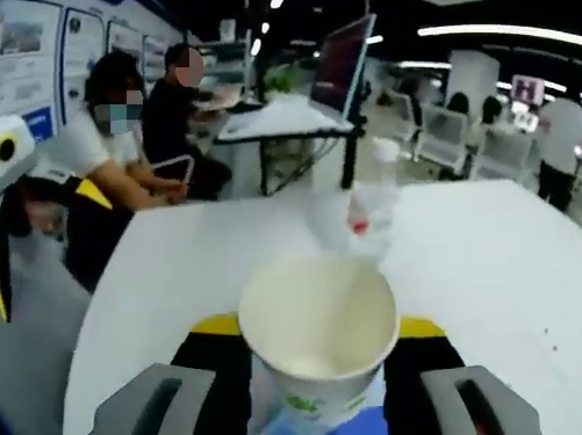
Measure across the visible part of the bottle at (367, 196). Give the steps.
Physical size ≈ 5.4 cm
Edge pixels: (351, 194), (395, 202)
Size in the image = √((395 − 351)² + (202 − 194)²) = 45 px
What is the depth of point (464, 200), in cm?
55.1
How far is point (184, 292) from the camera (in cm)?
27.3
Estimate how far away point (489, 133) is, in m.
1.543
